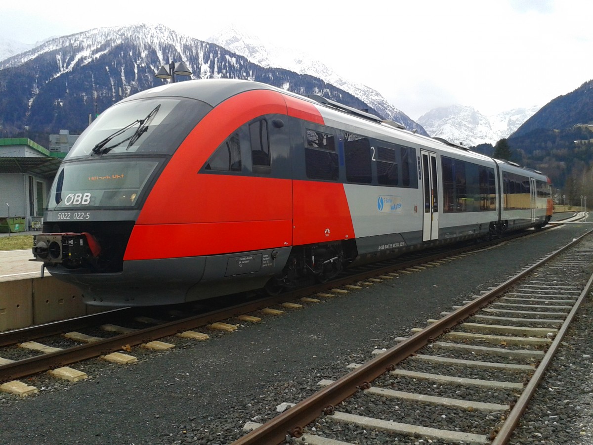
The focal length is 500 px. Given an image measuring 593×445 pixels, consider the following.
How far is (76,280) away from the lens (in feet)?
19.1

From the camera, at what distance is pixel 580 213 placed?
201 feet

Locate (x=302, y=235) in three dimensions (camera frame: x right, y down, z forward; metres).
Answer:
(0.09, 0.20, 7.54)

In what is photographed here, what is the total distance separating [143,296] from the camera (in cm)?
589

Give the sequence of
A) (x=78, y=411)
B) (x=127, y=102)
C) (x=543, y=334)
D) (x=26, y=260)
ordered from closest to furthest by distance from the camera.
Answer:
(x=78, y=411) → (x=543, y=334) → (x=127, y=102) → (x=26, y=260)

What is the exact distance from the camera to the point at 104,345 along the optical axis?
16.8 ft

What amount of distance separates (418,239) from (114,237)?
7.90m

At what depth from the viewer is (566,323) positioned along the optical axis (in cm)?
618

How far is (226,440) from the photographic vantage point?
321cm

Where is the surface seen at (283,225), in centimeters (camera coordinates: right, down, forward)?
(-19, 5, 712)

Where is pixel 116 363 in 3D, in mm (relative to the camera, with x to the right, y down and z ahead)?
(-1735, 1359, 4797)

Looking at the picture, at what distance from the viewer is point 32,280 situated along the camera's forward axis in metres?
6.52

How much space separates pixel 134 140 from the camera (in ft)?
19.9

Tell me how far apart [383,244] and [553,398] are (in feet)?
20.5

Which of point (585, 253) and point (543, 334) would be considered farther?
point (585, 253)

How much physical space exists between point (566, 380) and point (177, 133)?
4.78m

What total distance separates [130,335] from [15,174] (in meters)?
25.9

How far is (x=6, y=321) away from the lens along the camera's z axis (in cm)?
622

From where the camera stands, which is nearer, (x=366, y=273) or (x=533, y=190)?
(x=366, y=273)

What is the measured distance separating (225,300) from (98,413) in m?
4.01

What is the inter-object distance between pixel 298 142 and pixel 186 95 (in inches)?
72.4

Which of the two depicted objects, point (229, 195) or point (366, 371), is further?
point (229, 195)

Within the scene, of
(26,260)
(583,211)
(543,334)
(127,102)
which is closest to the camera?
(543,334)
